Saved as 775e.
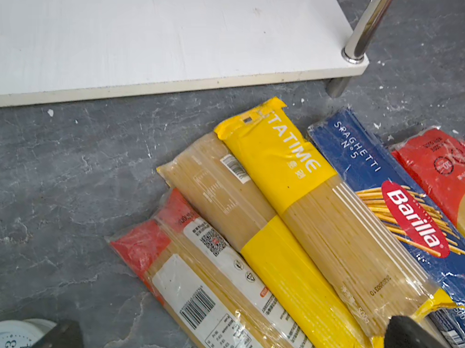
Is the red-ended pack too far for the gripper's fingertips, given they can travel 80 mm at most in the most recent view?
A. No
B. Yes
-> B. Yes
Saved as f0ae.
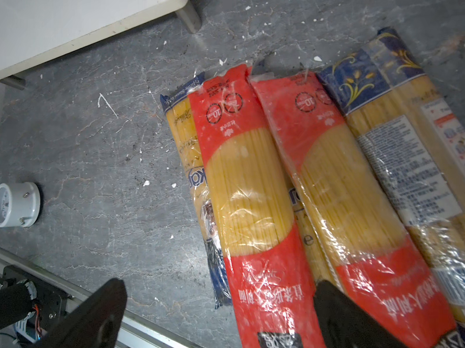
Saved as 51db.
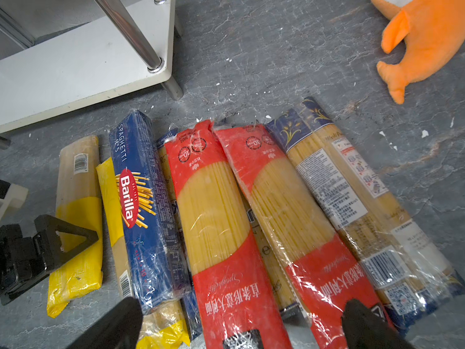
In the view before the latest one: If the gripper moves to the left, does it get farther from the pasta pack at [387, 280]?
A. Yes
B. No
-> A. Yes
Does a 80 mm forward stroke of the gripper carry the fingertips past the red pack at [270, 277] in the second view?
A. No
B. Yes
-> B. Yes
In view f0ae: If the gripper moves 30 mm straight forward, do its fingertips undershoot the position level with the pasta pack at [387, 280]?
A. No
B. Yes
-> B. Yes
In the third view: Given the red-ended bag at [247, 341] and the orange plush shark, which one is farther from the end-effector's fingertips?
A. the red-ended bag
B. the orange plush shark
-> B. the orange plush shark
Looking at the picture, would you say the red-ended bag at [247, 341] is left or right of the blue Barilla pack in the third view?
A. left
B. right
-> B. right
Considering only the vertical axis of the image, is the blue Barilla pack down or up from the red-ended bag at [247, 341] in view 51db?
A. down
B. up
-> B. up
